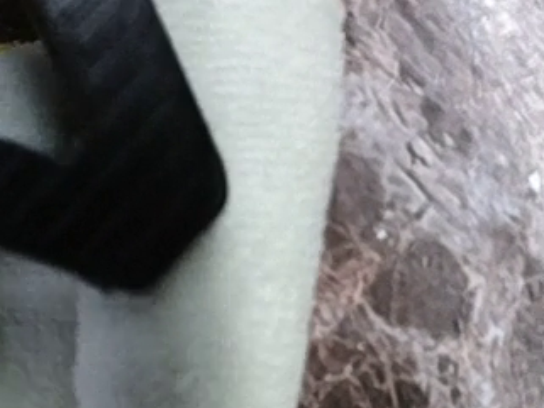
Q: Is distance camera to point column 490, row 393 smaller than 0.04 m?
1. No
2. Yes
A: 1
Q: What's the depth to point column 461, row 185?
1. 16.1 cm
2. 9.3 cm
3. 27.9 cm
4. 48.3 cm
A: 2
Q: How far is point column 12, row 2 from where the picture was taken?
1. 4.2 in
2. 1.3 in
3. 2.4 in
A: 1
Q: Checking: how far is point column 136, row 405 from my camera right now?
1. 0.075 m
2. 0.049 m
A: 1
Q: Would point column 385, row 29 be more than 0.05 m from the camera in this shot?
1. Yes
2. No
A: 1
